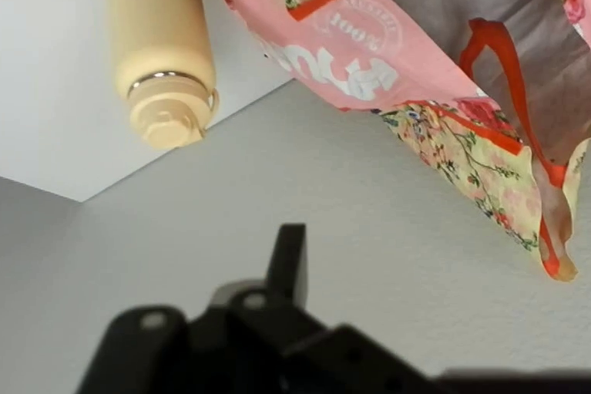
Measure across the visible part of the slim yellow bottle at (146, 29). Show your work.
Actual size ≈ 8.8 cm
Edges: (110, 35), (205, 20)
Size in pixels = sqrt((205 - 110)^2 + (35 - 20)^2) = 96 px
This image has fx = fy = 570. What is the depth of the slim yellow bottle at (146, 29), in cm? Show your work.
Distance from the camera = focal length * actual size / size in pixels = 570 * 8.8 / 96 = 52.2 cm
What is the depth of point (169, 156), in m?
0.935
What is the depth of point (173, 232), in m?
0.868
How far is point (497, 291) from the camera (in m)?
0.608
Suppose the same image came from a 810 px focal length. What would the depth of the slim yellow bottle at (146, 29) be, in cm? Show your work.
Distance from the camera = focal length * actual size / size in pixels = 810 * 8.8 / 96 = 74.3 cm
